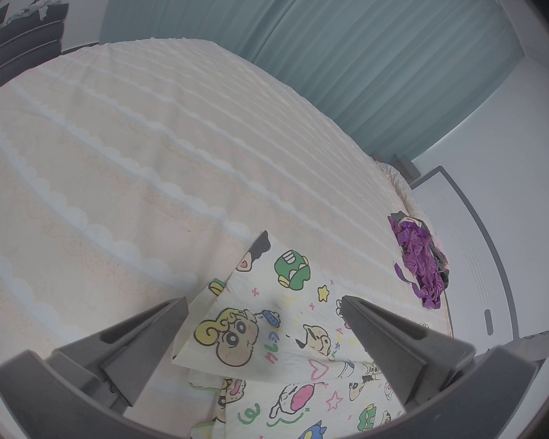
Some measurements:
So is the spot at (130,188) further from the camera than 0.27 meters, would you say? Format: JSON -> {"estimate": false}
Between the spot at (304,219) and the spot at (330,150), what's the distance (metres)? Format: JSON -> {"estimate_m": 0.415}
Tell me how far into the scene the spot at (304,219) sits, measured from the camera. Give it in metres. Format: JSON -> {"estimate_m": 0.265}
